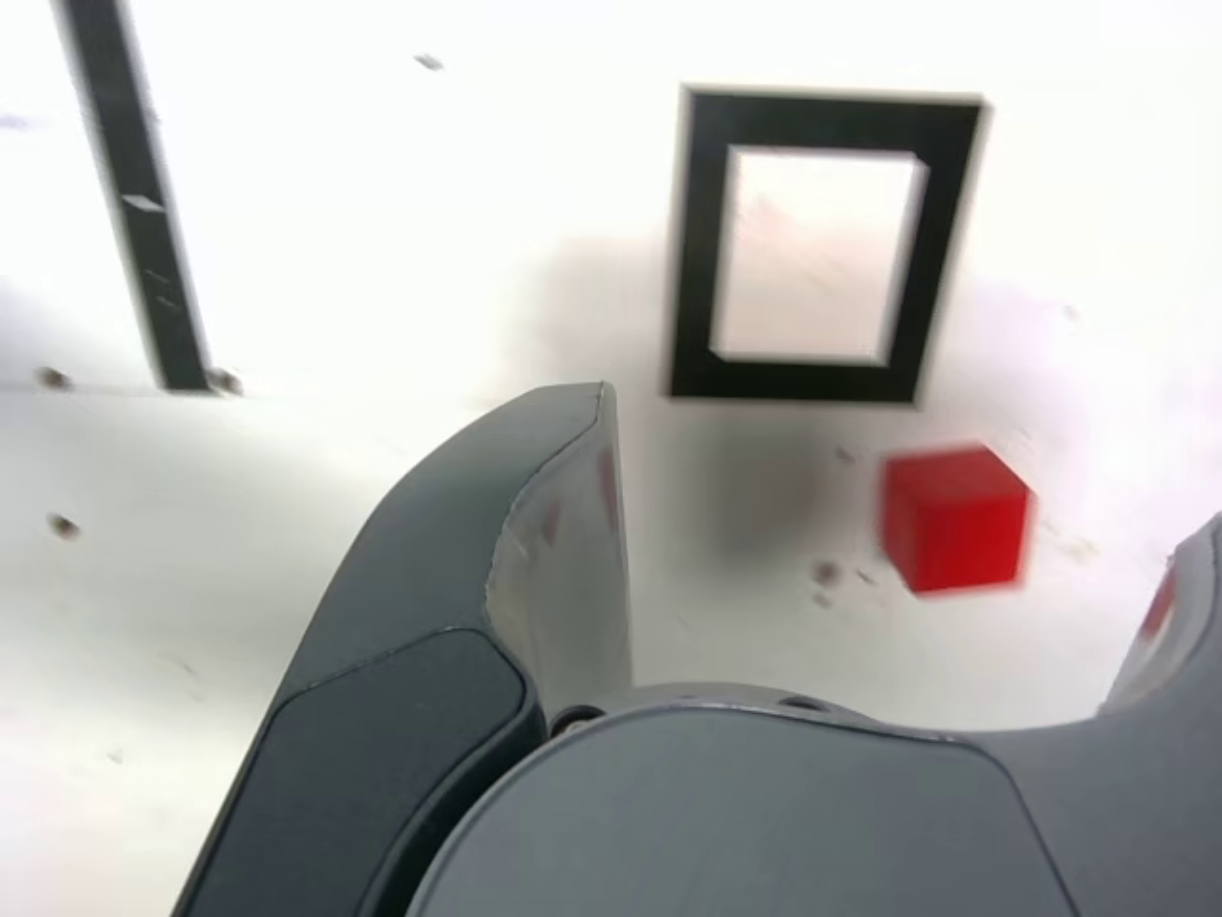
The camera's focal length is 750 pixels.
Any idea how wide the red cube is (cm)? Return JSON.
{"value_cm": 5.6}

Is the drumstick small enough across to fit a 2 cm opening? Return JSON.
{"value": null}

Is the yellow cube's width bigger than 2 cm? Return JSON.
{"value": null}

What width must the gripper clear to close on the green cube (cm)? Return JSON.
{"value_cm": null}

